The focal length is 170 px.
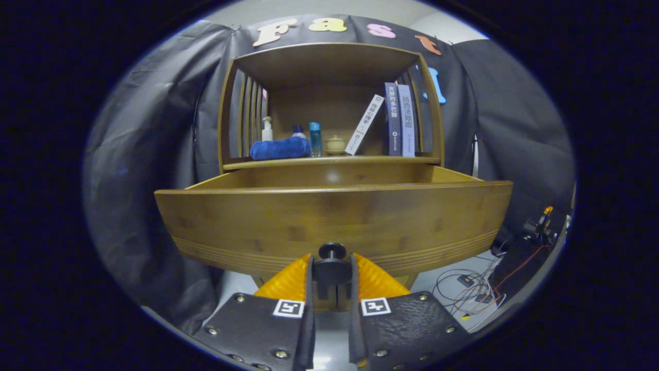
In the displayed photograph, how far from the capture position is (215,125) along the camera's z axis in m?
0.599

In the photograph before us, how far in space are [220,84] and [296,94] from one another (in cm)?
45.0

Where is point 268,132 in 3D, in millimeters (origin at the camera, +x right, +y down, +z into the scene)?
(-245, -264, 577)

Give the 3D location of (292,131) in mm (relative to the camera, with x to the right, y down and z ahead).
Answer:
(-169, -298, 661)

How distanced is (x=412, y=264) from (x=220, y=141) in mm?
478

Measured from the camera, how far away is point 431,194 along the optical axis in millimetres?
149

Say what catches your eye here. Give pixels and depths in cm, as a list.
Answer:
- wooden drawer (334,216): 15.4 cm
- countertop (360,161): 36.6 cm
- white pump bottle (267,129): 57.3 cm
- small lidded pot (334,145): 58.7 cm
- blue bottle (315,138): 60.0 cm
- rolled blue towel (280,148): 44.4 cm

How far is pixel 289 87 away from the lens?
0.590 m

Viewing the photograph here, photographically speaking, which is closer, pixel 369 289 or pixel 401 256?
pixel 369 289

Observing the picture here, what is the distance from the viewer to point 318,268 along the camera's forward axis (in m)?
0.129

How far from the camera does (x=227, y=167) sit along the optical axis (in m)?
0.359

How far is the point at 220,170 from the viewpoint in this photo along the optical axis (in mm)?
353

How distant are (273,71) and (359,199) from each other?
24.19 inches

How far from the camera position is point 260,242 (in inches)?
6.36

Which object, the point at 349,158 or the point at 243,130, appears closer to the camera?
the point at 349,158

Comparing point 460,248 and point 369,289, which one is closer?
point 369,289

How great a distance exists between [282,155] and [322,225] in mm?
360

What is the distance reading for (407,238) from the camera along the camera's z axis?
0.531 ft
